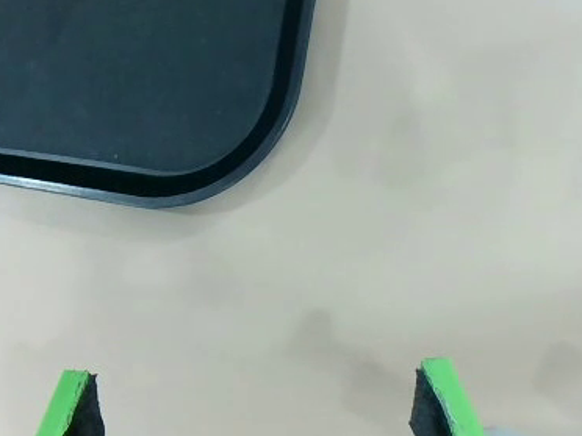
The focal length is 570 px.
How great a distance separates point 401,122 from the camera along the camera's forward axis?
0.22 meters

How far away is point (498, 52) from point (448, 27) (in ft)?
0.08

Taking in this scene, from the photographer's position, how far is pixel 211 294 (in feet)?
0.76

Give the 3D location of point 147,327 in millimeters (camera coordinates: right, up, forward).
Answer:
(-61, -47, 234)

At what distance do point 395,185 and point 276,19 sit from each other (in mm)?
86

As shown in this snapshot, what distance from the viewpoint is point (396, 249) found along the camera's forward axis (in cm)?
22.1

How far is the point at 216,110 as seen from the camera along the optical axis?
23.2cm

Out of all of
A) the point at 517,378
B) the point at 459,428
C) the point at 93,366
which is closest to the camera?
the point at 459,428

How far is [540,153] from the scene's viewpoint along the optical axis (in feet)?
0.70

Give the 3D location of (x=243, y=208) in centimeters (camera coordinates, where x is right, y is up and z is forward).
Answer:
(-1.9, 0.4, 23.1)

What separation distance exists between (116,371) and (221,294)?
0.197ft

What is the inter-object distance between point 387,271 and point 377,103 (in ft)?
0.22

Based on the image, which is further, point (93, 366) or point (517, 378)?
point (93, 366)

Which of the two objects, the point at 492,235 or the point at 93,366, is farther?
the point at 93,366

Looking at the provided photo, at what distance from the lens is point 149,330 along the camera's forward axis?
233 mm

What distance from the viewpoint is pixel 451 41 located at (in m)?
0.22

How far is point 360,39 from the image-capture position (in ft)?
0.75

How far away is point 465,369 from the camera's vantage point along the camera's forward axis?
0.702 feet

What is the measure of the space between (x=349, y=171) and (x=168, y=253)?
3.26 inches

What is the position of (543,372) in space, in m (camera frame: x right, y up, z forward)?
(0.103, -0.062, 0.209)

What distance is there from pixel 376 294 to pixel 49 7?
8.04 inches

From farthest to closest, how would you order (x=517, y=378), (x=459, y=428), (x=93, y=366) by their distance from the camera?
(x=93, y=366) → (x=517, y=378) → (x=459, y=428)

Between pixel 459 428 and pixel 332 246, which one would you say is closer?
pixel 459 428
